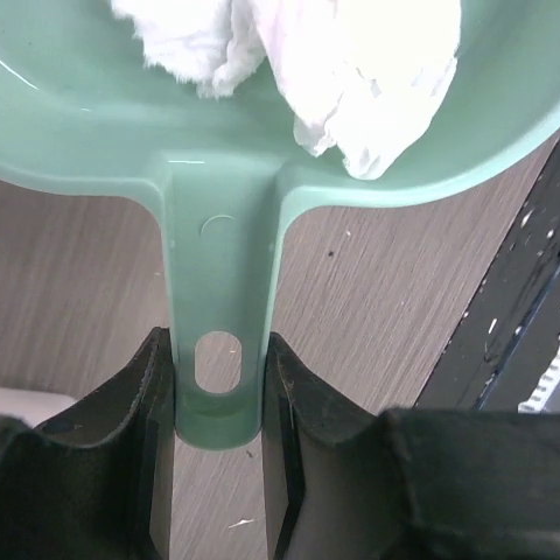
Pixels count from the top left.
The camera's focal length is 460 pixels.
### If the column index for the handle at (222, 233) were accidentally copied from the green dustpan at (35, 90), would it be too small or too large, with columns numbered left to right?
too small

### Sorting the image centre and the green dustpan at (35, 90) by x descending, which comes first, the object or the centre?
the centre

